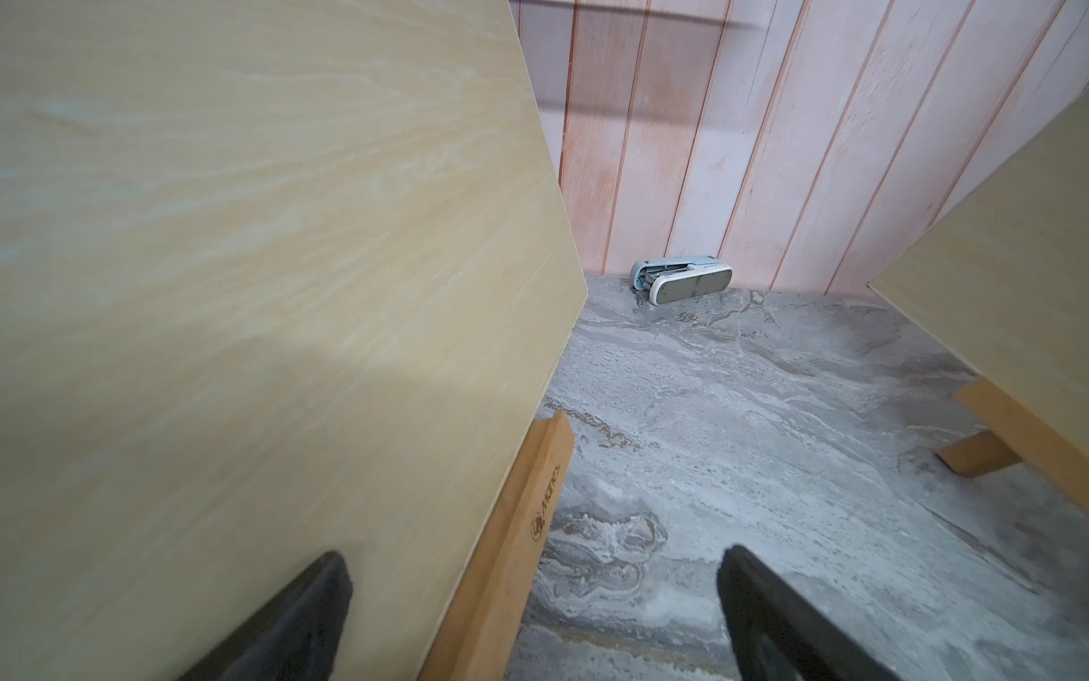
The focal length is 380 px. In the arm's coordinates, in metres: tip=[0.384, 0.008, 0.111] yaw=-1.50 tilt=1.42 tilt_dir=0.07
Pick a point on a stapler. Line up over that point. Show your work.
Stapler: pixel (681, 282)
Spot straight below the gripper: below the image
Offset right in the image ≈ 0.150 m
Offset up in the image ≈ 0.299 m
Image right, in the arm's axes = (cos(yaw), sin(yaw)) = (cos(-1.50), sin(-1.50)) = (0.071, -0.997)
Image up, in the arm's axes = (-sin(yaw), cos(yaw)) = (0.997, 0.071)
Move = offset right × image right + offset up × image up = 0.150 × (0.071, -0.997) + 0.299 × (0.997, 0.071) = (0.309, -0.128) m
New position = tip + move = (0.384, 0.008) + (0.309, -0.128) = (0.693, -0.120) m
Distance to move = √(0.309² + (-0.128)²) = 0.334 m
Lined up to begin with (within 0.02 m)? 0.334 ≥ 0.02, so no
